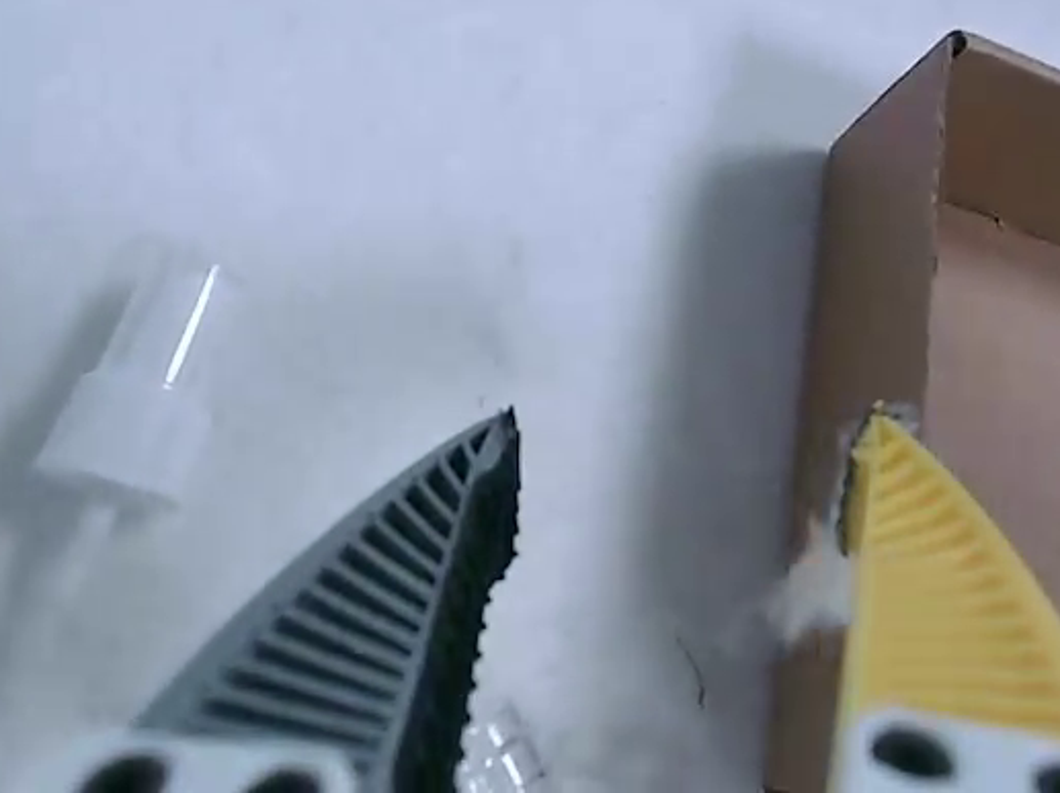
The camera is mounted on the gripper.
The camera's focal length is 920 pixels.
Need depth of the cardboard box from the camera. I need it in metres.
0.262 m
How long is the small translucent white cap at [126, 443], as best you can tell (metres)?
0.050 m
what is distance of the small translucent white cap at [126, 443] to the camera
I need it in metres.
0.159 m
